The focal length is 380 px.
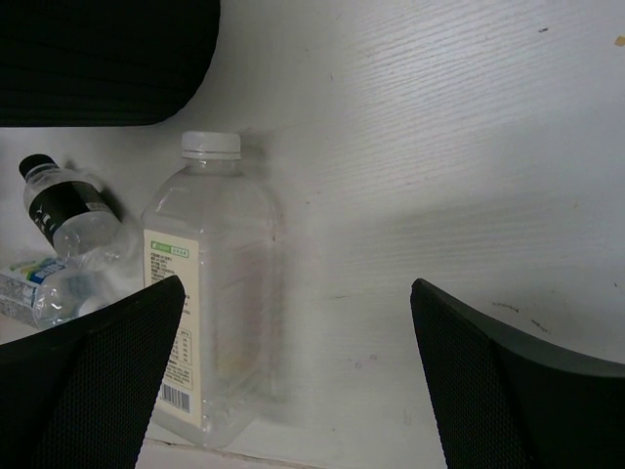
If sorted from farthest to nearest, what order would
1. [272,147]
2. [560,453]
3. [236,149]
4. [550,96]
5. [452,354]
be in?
1. [272,147]
2. [236,149]
3. [550,96]
4. [452,354]
5. [560,453]

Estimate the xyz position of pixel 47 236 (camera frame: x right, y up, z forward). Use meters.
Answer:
(-0.242, 0.003, 0.345)

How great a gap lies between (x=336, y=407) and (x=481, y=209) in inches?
7.71

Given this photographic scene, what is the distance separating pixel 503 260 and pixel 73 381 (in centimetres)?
23.2

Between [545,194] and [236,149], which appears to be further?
[236,149]

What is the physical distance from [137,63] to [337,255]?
7.42 inches

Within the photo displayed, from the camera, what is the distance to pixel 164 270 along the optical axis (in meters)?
0.26

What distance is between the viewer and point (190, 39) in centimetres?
27.7

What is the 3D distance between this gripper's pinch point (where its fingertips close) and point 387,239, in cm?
13.4

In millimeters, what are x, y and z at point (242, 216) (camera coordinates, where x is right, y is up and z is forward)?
(-48, 16, 262)

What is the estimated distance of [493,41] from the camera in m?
0.22

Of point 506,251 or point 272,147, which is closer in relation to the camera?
point 506,251

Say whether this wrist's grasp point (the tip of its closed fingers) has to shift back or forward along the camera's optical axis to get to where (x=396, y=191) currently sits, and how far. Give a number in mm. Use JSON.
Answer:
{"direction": "forward", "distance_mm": 110}

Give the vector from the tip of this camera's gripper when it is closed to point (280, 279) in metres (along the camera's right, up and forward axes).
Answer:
(-0.020, -0.016, 0.165)

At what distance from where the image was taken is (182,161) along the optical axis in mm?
338

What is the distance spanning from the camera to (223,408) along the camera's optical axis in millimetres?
280

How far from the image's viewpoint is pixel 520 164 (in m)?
0.22

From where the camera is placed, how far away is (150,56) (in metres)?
0.25

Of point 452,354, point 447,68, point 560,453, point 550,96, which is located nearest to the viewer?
point 560,453

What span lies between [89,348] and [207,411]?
210 millimetres

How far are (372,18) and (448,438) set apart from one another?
0.24m

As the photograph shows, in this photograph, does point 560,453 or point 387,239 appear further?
point 387,239

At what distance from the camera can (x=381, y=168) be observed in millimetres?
261

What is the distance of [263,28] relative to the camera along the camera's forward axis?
0.28 meters

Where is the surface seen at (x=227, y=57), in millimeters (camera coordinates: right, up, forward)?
(-67, 143, 297)

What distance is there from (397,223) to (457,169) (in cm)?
5.2

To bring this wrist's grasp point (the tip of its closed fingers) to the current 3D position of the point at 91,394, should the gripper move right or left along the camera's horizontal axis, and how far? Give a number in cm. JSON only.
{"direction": "left", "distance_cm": 4.5}
